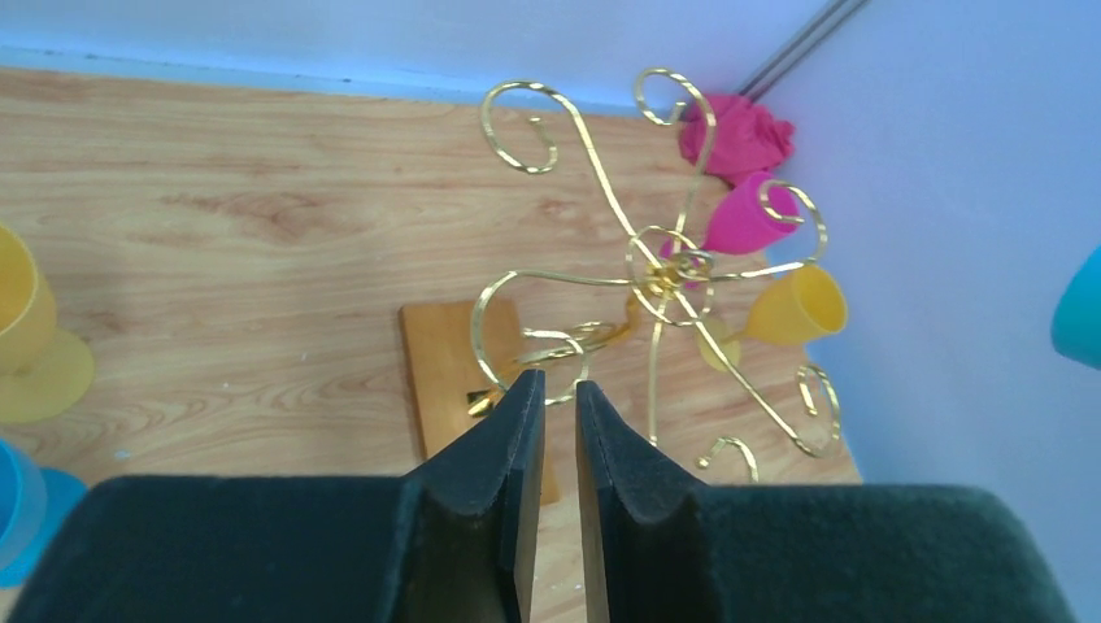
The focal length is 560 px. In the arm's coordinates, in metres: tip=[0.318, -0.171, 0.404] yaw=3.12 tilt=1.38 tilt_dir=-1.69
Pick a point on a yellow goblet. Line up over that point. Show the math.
Yellow goblet: pixel (35, 349)
Spot straight below the gripper: (345, 531)
Offset right in the image ≈ -0.202 m
Offset up in the image ≈ 0.072 m
Image right, in the arm's axes = (cos(yaw), sin(yaw)) = (cos(3.12), sin(3.12)) = (-1.000, 0.022)
Image up, in the arm's axes = (-sin(yaw), cos(yaw)) = (-0.022, -1.000)
Move = offset right × image right + offset up × image up = -0.202 × (-1.000, 0.022) + 0.072 × (-0.022, -1.000) = (0.200, -0.076) m
Goal = tip + move = (0.318, -0.171) + (0.200, -0.076) = (0.518, -0.247) m
Length of the move = √(0.200² + (-0.076)²) = 0.214 m
Lined up already (within 0.02 m)? 0.214 ≥ 0.02, so no
